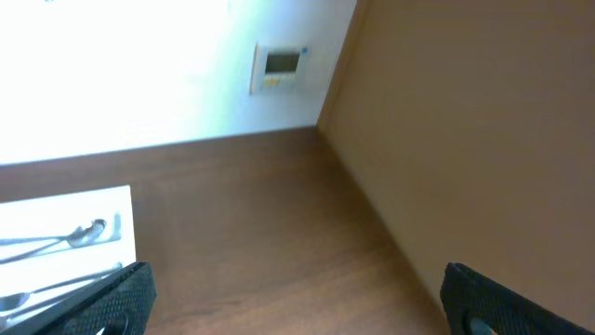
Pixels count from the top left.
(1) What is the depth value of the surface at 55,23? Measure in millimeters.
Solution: 468 millimetres
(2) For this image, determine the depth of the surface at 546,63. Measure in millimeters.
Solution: 400 millimetres
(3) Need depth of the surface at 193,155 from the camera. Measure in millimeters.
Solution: 737 millimetres
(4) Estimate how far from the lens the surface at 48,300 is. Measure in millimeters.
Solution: 468 millimetres
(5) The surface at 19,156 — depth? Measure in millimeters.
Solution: 615 millimetres
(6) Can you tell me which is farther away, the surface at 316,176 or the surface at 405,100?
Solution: the surface at 316,176
